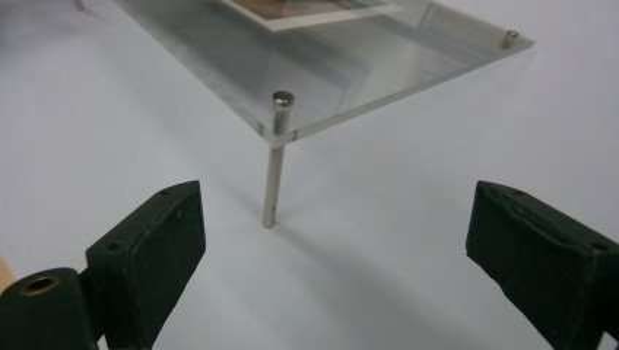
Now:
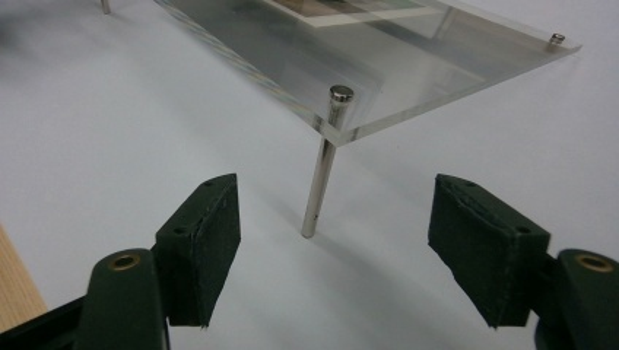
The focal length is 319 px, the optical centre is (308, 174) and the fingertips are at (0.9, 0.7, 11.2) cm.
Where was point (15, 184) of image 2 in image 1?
out of view
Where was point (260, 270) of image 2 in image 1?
[224, 258]
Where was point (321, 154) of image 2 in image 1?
[271, 154]
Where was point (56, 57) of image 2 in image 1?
[30, 54]
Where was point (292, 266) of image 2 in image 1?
[254, 254]
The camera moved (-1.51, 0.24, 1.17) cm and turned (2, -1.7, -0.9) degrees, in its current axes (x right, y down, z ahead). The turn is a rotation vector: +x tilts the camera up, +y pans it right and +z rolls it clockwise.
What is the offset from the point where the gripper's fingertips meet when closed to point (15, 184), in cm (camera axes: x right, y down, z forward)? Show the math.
In image 1: out of view, so can't triangulate
Estimated depth: about 16.5 cm
Right of the camera: about -15.4 cm
Down from the camera: about 0.5 cm
Offset = (right, down, depth) - fingertips = (-15.4, 0.5, 16.5) - (0.9, 0.7, 11.2) = (-16.3, -0.2, 5.3) cm
Would the fingertips close on that exact spot? no
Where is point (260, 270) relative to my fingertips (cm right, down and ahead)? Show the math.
In image 1: (224, 258)
Lens distortion: small
Corrected for the turn = (224, 258) rotated by (-2, 1.7, 0.9) degrees = (232, 268)
Shift in x = 232 - 260 = -28 px
Pixels from centre = 232 - 308 = -76 px
Depth = (focal length * move right - pixels from centre * move ahead) / shift = (319 * (-1.51) - (-76) * 1.17) / (-28) = (-481.69 - (-88.92)) / (-28) = -392.77 / (-28) = 14.0 cm
Right of the camera = (x - centre x) * depth / focal length = (260 - 308) * 14.0 / 319 = -2.1 cm
Down from the camera = (y - centre y) * depth / focal length = (270 - 174) * 14.0 / 319 = 4.2 cm
Offset = (right, down, depth) - fingertips = (-2.1, 4.2, 14.0) - (0.9, 0.7, 11.2) = (-3.0, 3.5, 2.8) cm
Would the fingertips close on that exact spot? no
